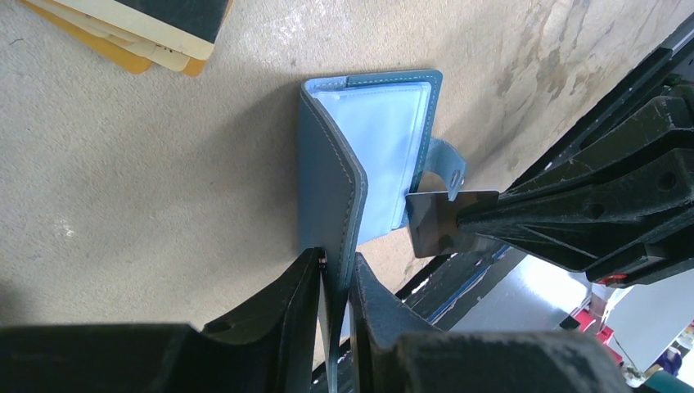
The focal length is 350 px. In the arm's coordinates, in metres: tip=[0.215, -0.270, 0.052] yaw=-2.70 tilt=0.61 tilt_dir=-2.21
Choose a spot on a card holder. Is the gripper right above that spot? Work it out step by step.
Card holder: pixel (369, 149)
Where the gripper would land: (303, 222)
Offset right in the picture ≈ 0.041 m
Offset up in the picture ≈ 0.026 m
Picture right, in the arm's axes = (cos(yaw), sin(yaw)) = (cos(-2.70), sin(-2.70)) = (-0.904, -0.427)
Picture up, in the arm's axes = (-sin(yaw), cos(yaw)) = (0.427, -0.904)
Move = offset right × picture right + offset up × picture up = 0.041 × (-0.904, -0.427) + 0.026 × (0.427, -0.904) = (-0.026, -0.041) m
New position = tip + move = (0.215, -0.270) + (-0.026, -0.041) = (0.189, -0.311) m
Distance to move = √((-0.026)² + (-0.041)²) = 0.049 m
Lined up (within 0.02 m)? 0.049 ≥ 0.02, so no
